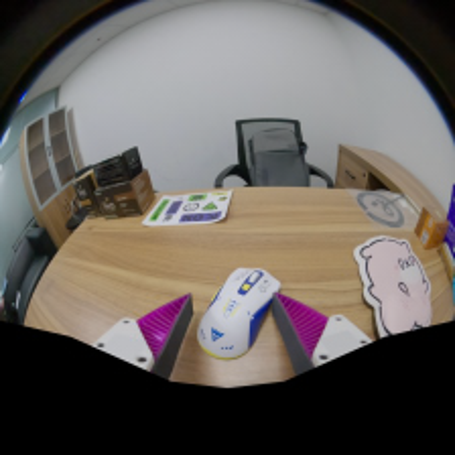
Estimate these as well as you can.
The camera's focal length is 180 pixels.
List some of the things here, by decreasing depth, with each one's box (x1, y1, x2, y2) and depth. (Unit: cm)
1. black mesh office chair: [215, 118, 333, 187]; 91.2 cm
2. white sticker sheet: [142, 191, 232, 225]; 41.4 cm
3. brown cardboard box: [73, 169, 100, 217]; 39.3 cm
4. brown cardboard box: [93, 169, 154, 217]; 38.9 cm
5. black box: [93, 146, 142, 187]; 35.1 cm
6. white computer mouse: [197, 268, 280, 360]; 15.2 cm

